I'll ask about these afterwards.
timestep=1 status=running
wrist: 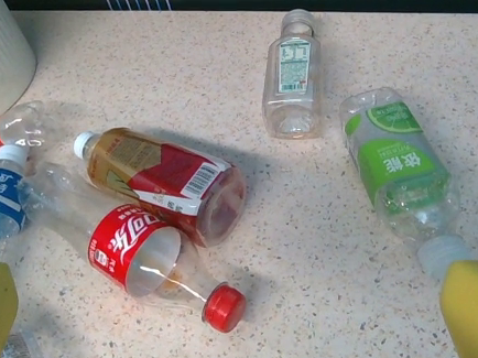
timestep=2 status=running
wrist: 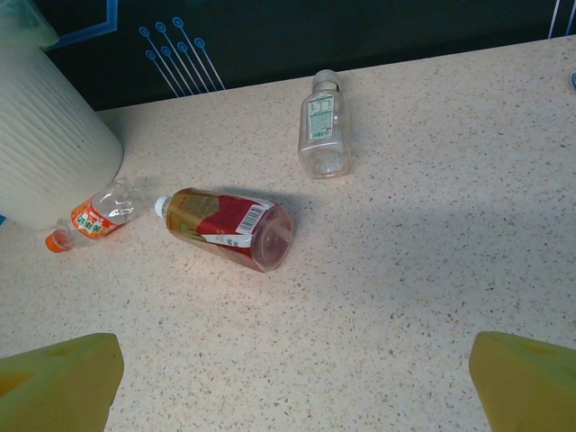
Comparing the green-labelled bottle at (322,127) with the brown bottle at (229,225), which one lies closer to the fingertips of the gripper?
The brown bottle.
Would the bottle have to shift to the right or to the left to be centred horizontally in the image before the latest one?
Right.
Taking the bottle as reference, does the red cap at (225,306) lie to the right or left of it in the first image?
Right.
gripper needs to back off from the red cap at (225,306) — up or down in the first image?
Up.
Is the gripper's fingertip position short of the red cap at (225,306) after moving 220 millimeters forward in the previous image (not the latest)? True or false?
False.
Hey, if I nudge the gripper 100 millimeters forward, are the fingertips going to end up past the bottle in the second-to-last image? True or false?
False.
